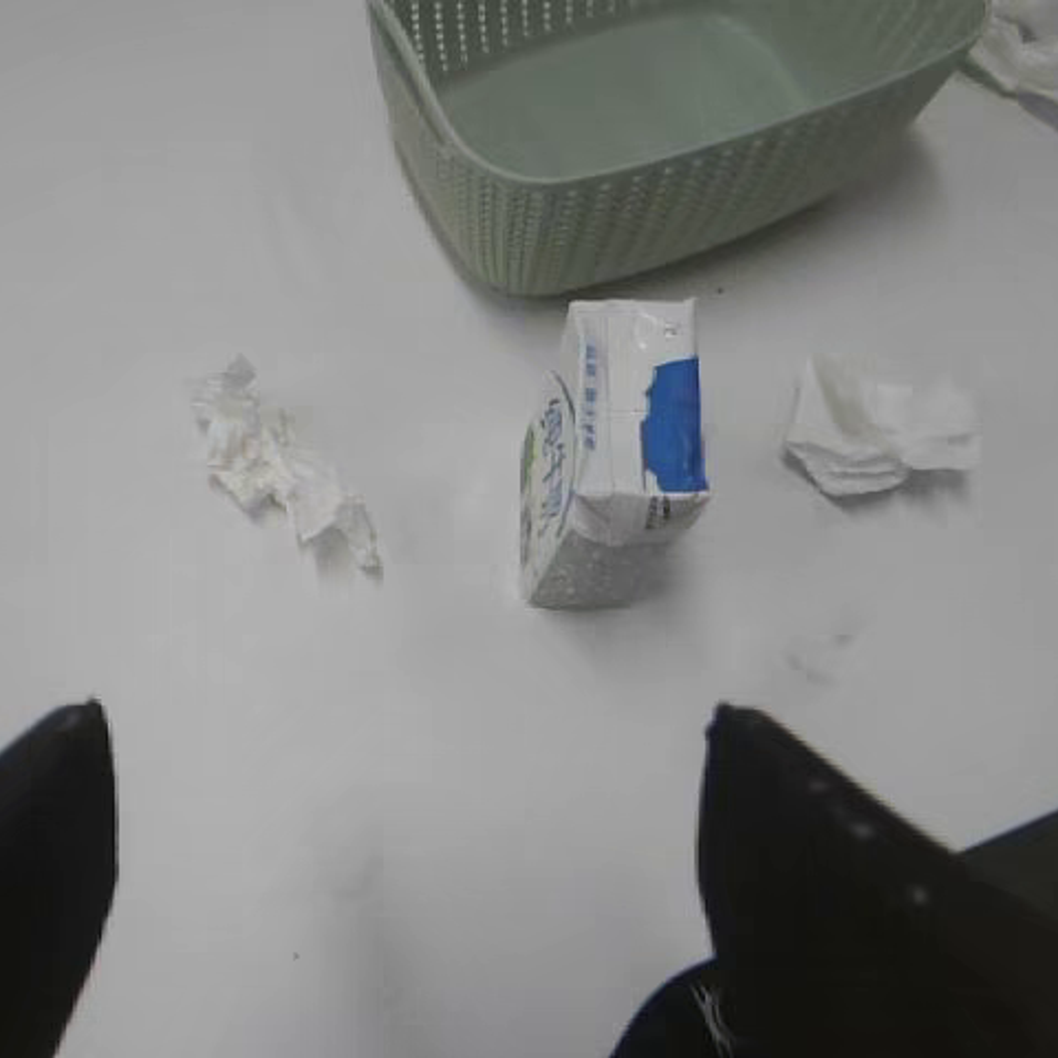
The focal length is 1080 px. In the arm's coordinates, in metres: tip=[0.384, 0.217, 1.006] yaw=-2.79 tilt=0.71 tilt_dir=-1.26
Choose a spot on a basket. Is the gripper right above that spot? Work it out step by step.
Basket: at (591, 142)
Where the gripper would land: (368, 853)
Offset right in the image ~ 0.092 m
Offset up in the image ~ 0.295 m
Image right, in the arm's axes = (cos(yaw), sin(yaw)) = (cos(-2.79), sin(-2.79)) = (-0.939, -0.344)
Image up, in the arm's axes = (-sin(yaw), cos(yaw)) = (0.344, -0.939)
Move = offset right * image right + offset up * image up = 0.092 * (-0.939, -0.344) + 0.295 * (0.344, -0.939) = (0.015, -0.309) m
Goal = tip + move = (0.384, 0.217) + (0.015, -0.309) = (0.399, -0.092) m
Length of the move = sqrt(0.015**2 + (-0.309)**2) = 0.309 m
Lined up (within 0.02 m)? 0.309 >= 0.02, so no
